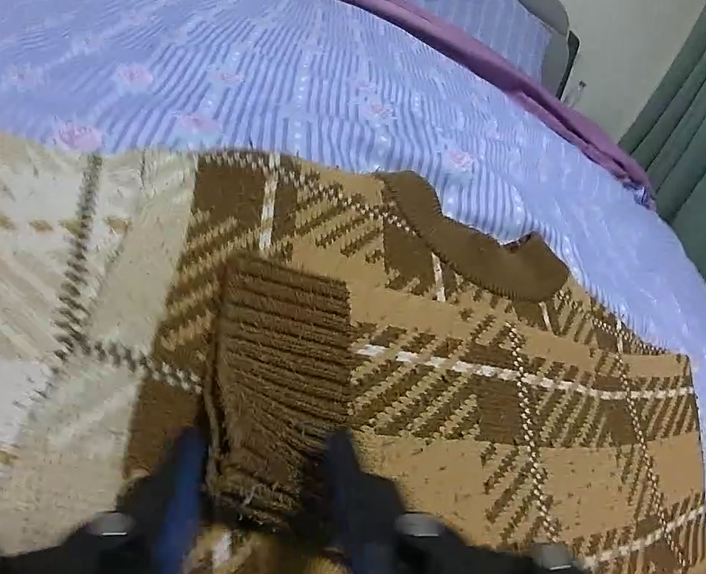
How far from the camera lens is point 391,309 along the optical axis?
165mm

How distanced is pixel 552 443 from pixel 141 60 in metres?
0.301

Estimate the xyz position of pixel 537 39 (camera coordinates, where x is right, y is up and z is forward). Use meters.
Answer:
(0.676, 0.851, 1.312)

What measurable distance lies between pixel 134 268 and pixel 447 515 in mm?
122

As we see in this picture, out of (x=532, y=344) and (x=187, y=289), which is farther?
(x=532, y=344)

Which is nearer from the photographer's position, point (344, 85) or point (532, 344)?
point (532, 344)

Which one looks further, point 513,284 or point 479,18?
point 479,18

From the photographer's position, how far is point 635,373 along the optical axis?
0.720ft

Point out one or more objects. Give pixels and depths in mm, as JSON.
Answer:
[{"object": "ribbed cuff", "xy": [281, 343], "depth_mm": 132}, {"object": "sweater", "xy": [492, 387], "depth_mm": 166}]

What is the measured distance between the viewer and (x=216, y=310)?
0.430ft

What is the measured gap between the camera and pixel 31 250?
0.109m

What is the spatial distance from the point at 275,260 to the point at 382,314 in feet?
0.139

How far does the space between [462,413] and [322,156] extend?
0.142 metres

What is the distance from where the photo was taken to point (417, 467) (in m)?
0.130

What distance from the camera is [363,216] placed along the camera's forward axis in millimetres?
194

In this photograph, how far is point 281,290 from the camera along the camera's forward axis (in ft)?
0.472

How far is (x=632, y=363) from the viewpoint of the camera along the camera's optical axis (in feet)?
0.733

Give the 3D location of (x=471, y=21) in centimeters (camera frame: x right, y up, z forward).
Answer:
(41.0, 82.9, 122.3)
